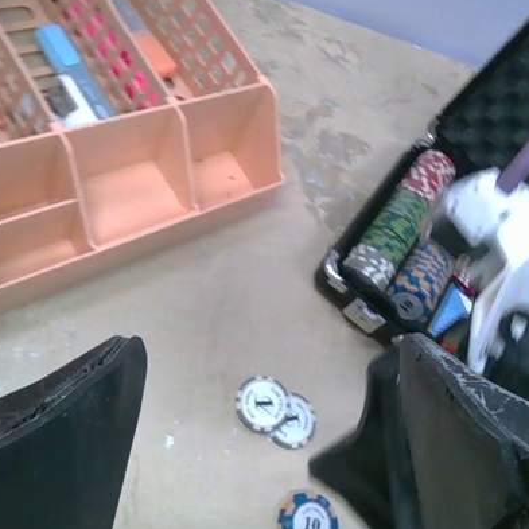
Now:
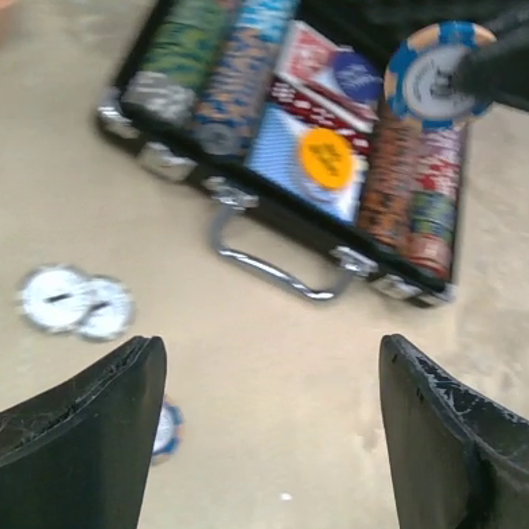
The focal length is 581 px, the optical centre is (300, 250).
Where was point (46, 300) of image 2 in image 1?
[255, 403]
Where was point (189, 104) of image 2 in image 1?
[390, 274]
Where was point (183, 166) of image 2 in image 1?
[376, 321]
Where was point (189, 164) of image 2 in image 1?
[379, 321]
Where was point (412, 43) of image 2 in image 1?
moved
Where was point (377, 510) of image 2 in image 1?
out of view
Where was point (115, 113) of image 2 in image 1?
[333, 272]
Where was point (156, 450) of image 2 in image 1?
out of view
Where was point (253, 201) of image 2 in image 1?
hidden
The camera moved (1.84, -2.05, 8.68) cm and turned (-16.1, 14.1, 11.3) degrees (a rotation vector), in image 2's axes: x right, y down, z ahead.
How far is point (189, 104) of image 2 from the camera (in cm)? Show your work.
In image 1: (390, 274)
Lens distortion: small
Corrected for the turn = (390, 274) rotated by (16.1, -14.1, -11.3) degrees = (233, 104)
Disparity in x = 233 - 189 = 44 px
Pixels from centre = 233 - 300 = -67 px
Depth = (focal length × move right - pixels from centre × move ahead) / disparity = (581 × 1.84 - (-67) × 8.68) / 44 = (1069.04 - (-581.56)) / 44 = 1650.6 / 44 = 37.5 cm
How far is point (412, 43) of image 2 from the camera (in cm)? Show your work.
In image 1: it moved, so can't triangulate
Depth by eye ≈ 17.6 cm
